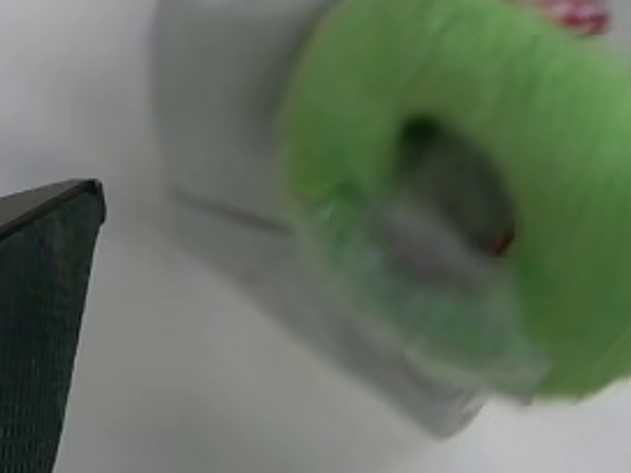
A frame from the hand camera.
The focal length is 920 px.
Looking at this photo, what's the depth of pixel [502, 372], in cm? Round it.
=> 13 cm or so.
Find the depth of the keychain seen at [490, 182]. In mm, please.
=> 121 mm from the camera.
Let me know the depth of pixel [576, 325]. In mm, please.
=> The camera is 119 mm from pixel [576, 325].
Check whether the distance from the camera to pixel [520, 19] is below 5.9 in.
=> yes
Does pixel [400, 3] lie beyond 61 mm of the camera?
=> yes
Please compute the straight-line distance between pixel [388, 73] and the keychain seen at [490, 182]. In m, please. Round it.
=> Looks like 0.02 m.
